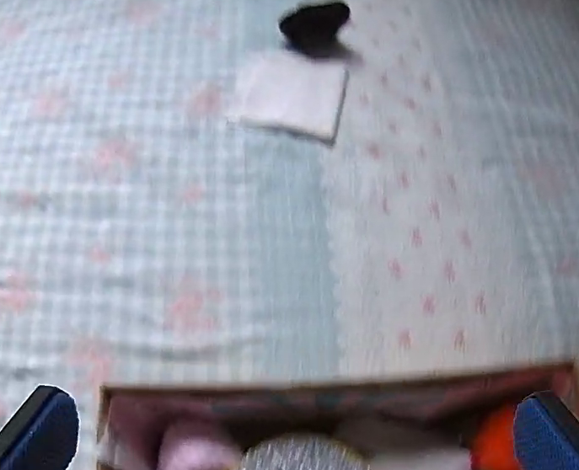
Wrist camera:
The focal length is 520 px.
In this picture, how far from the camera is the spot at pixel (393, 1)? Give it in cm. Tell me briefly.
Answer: Depth: 59.2 centimeters.
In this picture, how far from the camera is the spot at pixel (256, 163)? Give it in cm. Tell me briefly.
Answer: Depth: 48.3 centimeters.
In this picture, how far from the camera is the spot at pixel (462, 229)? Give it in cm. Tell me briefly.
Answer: Depth: 46.2 centimeters.
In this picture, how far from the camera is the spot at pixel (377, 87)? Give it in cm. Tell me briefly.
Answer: Depth: 52.9 centimeters.
